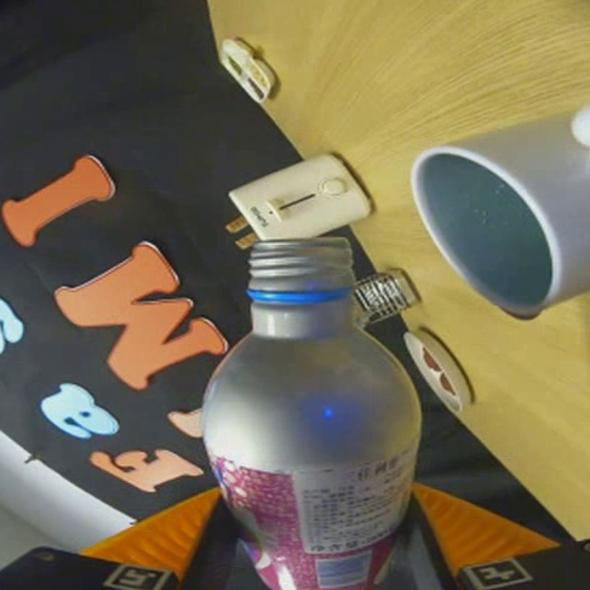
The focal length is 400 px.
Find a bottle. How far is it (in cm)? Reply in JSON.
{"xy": [313, 417], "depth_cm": 9.6}
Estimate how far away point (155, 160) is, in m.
0.724
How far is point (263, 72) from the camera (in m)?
0.375
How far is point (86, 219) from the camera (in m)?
0.760
